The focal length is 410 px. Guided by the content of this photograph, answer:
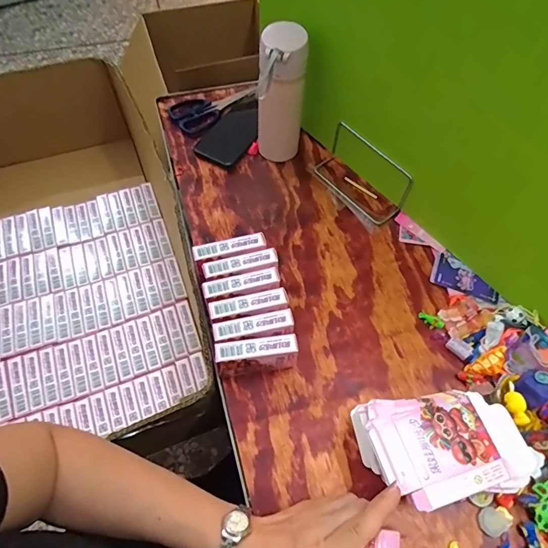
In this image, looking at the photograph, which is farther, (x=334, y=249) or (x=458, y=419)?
(x=334, y=249)

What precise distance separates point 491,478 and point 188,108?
0.707m

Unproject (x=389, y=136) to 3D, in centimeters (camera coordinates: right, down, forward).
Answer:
(22.7, -27.1, 80.1)

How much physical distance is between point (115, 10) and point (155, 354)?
5.594ft

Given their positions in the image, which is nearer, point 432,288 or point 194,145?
point 432,288

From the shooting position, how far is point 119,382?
24.03 inches

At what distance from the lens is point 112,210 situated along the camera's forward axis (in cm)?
76.5

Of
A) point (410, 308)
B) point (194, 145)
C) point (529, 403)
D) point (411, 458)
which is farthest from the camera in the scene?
point (194, 145)

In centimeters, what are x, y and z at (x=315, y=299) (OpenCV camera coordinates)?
(5.7, 3.5, 55.6)

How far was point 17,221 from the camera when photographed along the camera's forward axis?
29.49 inches

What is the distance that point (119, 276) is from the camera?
2.299ft

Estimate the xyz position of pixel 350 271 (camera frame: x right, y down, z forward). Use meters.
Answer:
(0.110, -0.004, 0.580)

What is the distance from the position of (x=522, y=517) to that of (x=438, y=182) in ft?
2.138

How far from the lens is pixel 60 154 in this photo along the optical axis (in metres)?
0.950

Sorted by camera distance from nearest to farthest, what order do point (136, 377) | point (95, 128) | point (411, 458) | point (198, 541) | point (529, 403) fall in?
point (198, 541), point (411, 458), point (529, 403), point (136, 377), point (95, 128)

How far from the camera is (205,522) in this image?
0.349m

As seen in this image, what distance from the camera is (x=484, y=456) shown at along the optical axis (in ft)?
1.336

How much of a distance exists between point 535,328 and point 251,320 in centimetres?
35.6

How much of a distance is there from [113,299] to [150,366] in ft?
0.465

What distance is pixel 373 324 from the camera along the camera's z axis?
540 mm

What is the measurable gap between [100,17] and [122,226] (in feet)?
4.970

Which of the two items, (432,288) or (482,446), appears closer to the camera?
(482,446)

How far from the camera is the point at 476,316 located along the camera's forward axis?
0.537 metres
